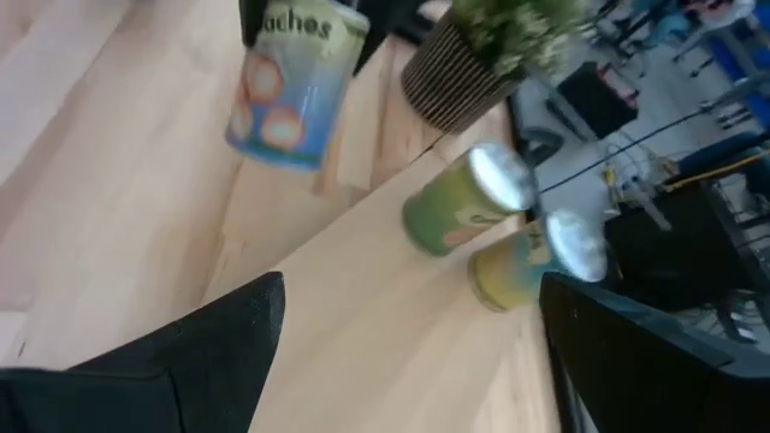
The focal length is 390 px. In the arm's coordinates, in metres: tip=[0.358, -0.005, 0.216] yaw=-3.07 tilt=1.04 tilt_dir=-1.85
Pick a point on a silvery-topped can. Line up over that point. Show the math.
Silvery-topped can: pixel (557, 245)
Spot straight below the gripper: (233, 396)
Error right in the picture ≈ 0.197 m
Error up in the picture ≈ 0.108 m
Picture right, in the arm's axes = (cos(yaw), sin(yaw)) = (cos(-3.07), sin(-3.07)) = (-0.997, -0.072)
Picture up, in the arm's axes = (-sin(yaw), cos(yaw)) = (0.072, -0.997)
Move = error right × picture right + error up × picture up = 0.197 × (-0.997, -0.072) + 0.108 × (0.072, -0.997) = (-0.189, -0.122) m
Goal = tip + move = (0.358, -0.005) + (-0.189, -0.122) = (0.169, -0.127) m
Length of the move = √((-0.189)² + (-0.122)²) = 0.225 m
Lined up already (within 0.02 m)? 0.225 ≥ 0.02, so no
